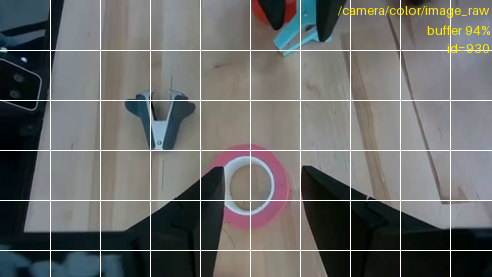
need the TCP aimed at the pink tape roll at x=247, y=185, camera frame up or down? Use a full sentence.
Going by the hand-eye camera, the hand must shift toward the pink tape roll at x=247, y=185 down.
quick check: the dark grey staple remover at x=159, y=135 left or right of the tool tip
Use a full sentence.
Relative to the end effector, the dark grey staple remover at x=159, y=135 falls on the left.
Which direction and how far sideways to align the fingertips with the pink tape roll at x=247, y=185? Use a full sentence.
Seen from the wrist camera, the pink tape roll at x=247, y=185 is offset from the fingertips by 0.008 metres left.
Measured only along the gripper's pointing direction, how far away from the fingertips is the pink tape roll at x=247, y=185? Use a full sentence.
Along where the gripper points, the separation between its tips and the pink tape roll at x=247, y=185 is 0.086 metres.
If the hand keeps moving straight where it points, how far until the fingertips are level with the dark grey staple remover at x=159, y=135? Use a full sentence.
The along-axis distance from the fingertips to the dark grey staple remover at x=159, y=135 works out to 0.112 metres.
